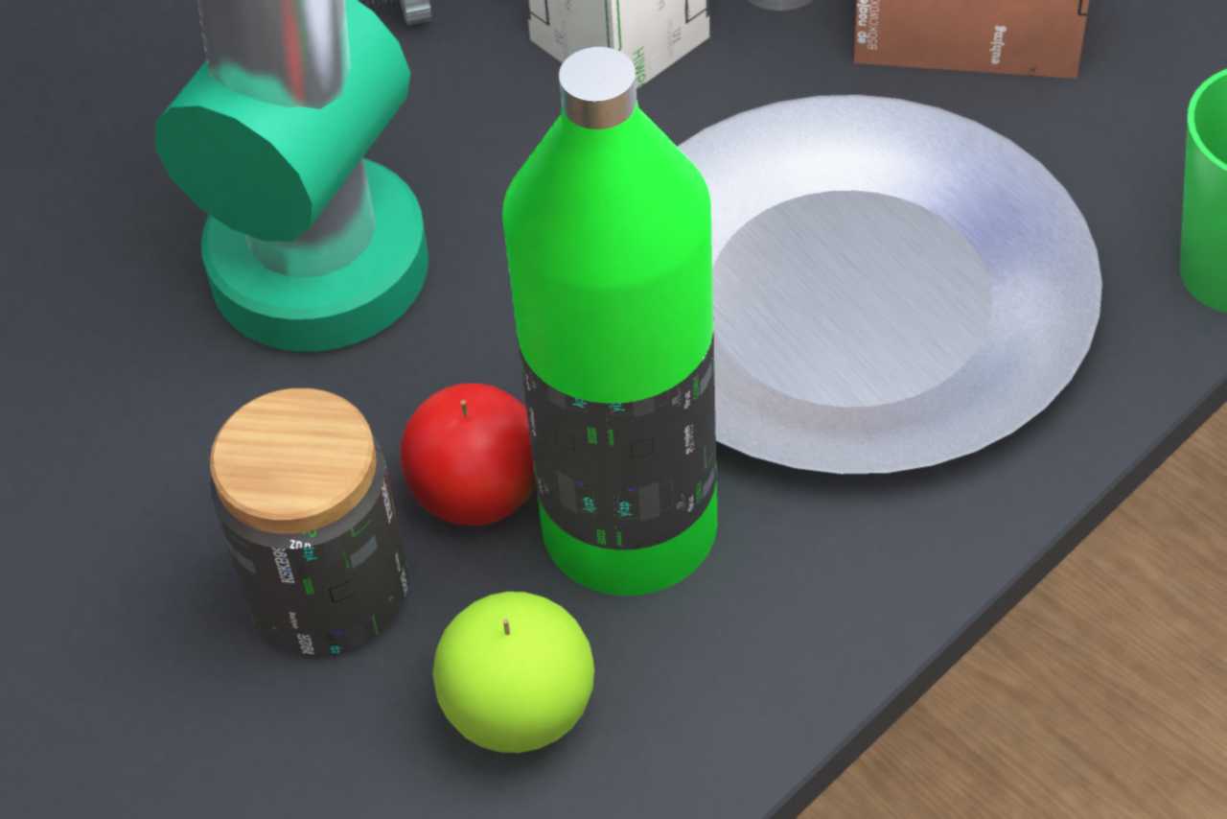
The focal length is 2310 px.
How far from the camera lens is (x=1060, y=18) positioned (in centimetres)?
129.5

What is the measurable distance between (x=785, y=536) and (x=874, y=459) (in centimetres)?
5.8

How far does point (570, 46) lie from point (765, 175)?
0.145m

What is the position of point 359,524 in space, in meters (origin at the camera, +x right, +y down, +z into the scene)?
(-0.115, 0.052, 1.049)

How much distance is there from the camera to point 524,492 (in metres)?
1.134

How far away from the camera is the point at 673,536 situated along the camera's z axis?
3.615 feet

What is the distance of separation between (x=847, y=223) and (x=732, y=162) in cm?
7.3

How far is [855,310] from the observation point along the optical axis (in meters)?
1.229

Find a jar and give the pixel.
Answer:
(309, 520)

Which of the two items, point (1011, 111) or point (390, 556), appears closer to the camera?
point (390, 556)

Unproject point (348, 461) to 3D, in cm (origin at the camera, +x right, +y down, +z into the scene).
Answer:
(-11.9, 2.4, 104.3)

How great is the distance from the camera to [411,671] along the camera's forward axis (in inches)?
43.75

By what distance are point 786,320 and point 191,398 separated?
31.7 centimetres

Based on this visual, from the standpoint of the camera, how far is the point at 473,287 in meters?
1.256

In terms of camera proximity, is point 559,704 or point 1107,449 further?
point 1107,449

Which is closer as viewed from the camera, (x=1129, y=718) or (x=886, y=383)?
(x=886, y=383)

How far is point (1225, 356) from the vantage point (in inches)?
47.39

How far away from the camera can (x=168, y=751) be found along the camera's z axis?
42.96 inches
